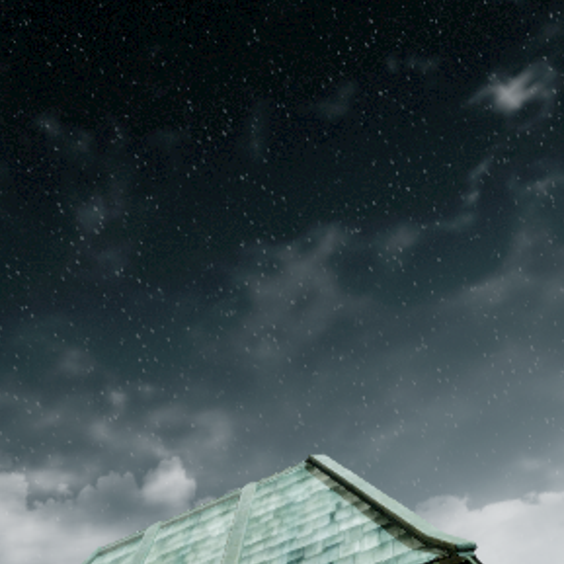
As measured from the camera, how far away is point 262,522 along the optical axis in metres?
21.5

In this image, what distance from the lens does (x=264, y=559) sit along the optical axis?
19.6 meters

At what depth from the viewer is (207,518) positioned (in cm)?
2365

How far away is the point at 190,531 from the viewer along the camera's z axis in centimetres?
2339

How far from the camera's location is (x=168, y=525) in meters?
24.7

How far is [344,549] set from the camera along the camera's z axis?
18106mm

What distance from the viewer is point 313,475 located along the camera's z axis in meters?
22.6

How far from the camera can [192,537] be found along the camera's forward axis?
22.9 metres

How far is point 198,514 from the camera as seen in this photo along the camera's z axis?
958 inches
